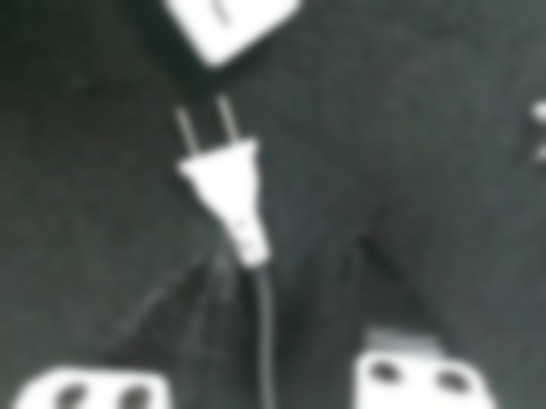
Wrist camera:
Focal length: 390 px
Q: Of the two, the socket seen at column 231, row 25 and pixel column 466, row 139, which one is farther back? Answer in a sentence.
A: My answer is pixel column 466, row 139.
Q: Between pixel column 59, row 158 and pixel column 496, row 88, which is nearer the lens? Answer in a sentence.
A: I'd say pixel column 59, row 158.
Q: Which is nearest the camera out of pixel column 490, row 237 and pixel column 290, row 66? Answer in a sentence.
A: Pixel column 290, row 66 is nearer the lens.
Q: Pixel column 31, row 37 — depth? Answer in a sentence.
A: Pixel column 31, row 37 sits about 4.3 inches away.
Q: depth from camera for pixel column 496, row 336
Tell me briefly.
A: Roughly 6.8 inches.
